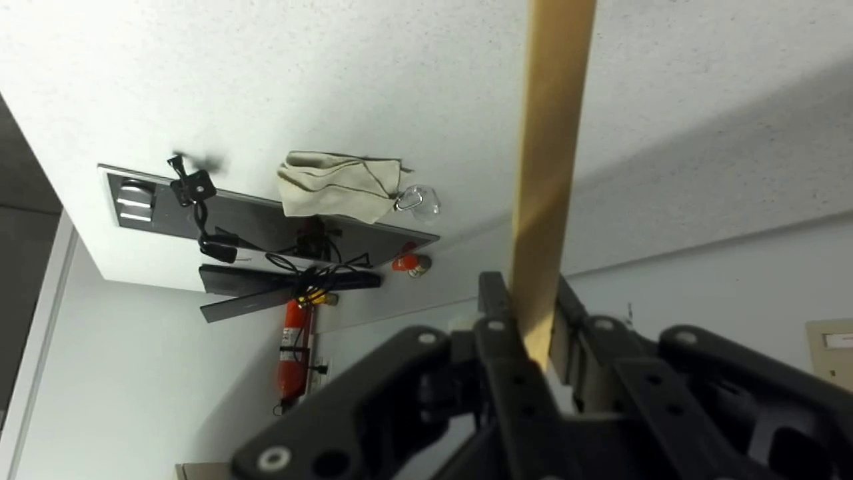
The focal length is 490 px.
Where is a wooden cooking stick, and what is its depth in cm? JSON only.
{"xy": [549, 167], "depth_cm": 12.8}
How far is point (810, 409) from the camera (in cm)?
9.5
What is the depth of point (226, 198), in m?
0.717
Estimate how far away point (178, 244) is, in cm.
100.6
